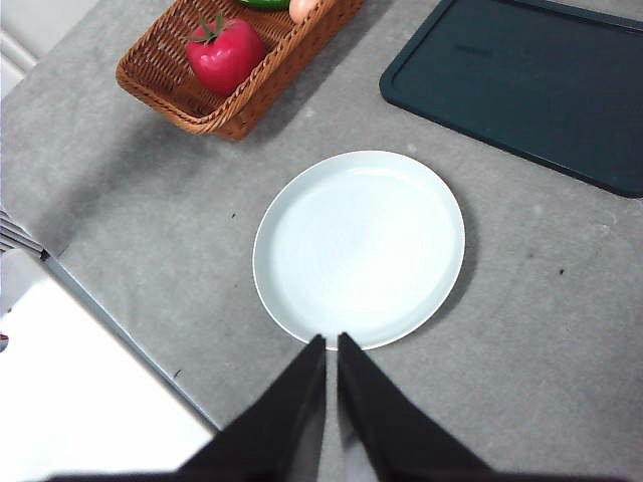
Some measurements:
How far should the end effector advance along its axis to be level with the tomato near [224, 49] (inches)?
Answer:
roughly 16.4 inches
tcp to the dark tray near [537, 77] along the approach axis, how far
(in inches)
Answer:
roughly 13.2 inches
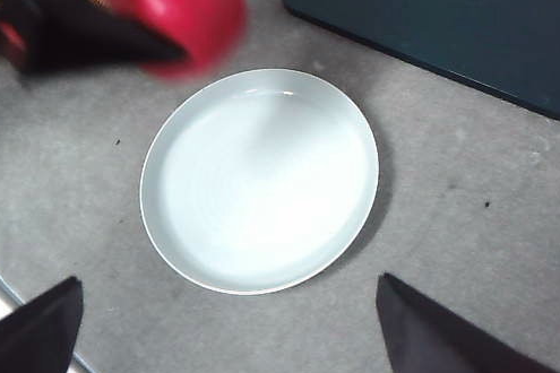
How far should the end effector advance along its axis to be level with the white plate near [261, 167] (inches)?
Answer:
roughly 10.7 inches
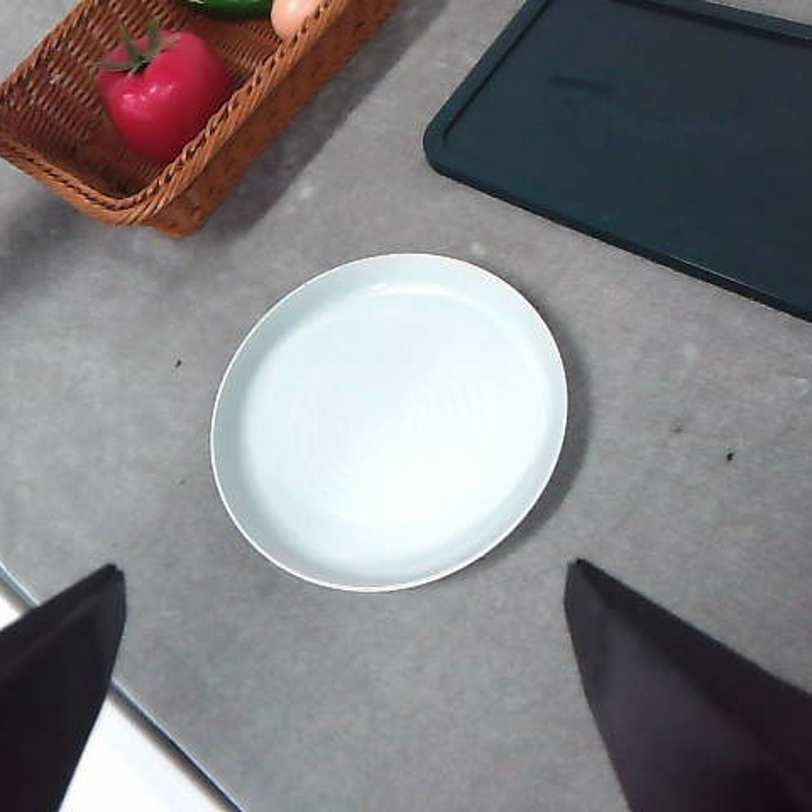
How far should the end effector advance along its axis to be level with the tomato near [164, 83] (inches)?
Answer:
roughly 16.4 inches
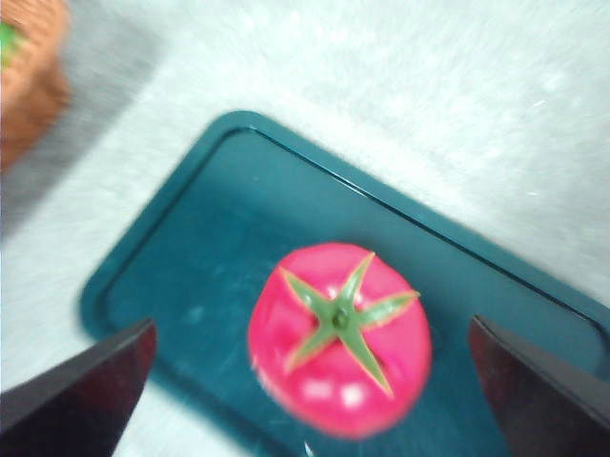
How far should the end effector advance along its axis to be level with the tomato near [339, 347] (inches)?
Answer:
roughly 1.2 inches
